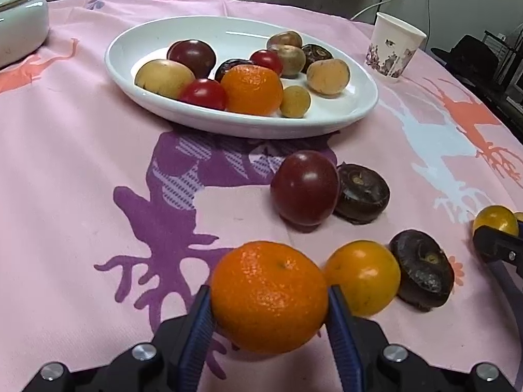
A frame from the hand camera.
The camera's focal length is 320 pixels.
How wide is the dark red fruit at (304,185) from the gripper's point of view? Reply in plain English. -> In reality, the dark red fruit at (304,185) is 3.6 centimetres wide.
Not the length, the width: how wide is the orange at (269,299)? Reply in plain English. -> The orange at (269,299) measures 4.1 centimetres across.
When you look at this picture and think about how far things are from the camera, which would you say is nearer, the orange at (269,299) or the yellow-orange tomato at (365,269)? Reply in plain English. -> Weighing the orange at (269,299) against the yellow-orange tomato at (365,269) for camera distance, the nearer is the orange.
Depth to the dark red fruit at (304,185), please. Reply in plain English. -> The dark red fruit at (304,185) sits 16.3 centimetres from the camera.
Along the viewing direction, how far away is the white plate at (232,38)? Reply in plain English. -> By my estimate, the white plate at (232,38) is 34.0 centimetres from the camera.
